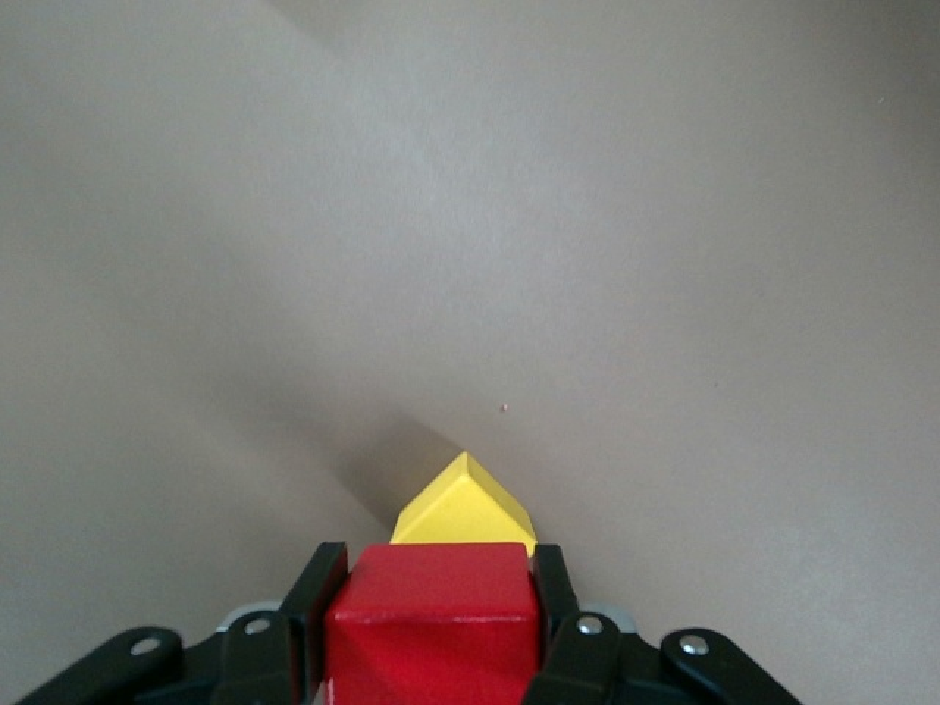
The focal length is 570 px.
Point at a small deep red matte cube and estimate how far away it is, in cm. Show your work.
Pixel: (432, 623)
Endpoints: (325, 624), (539, 624)
Apparent size = 539 - 325 = 214 px
Real size ≈ 4.8 cm
Depth = focal length · real size / apparent size = 570 · 4.8 / 214 = 12.8 cm
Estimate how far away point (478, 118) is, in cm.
29.4
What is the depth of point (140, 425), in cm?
30.1
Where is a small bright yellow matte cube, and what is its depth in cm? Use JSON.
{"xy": [464, 507], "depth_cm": 25.3}
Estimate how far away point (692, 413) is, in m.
0.306
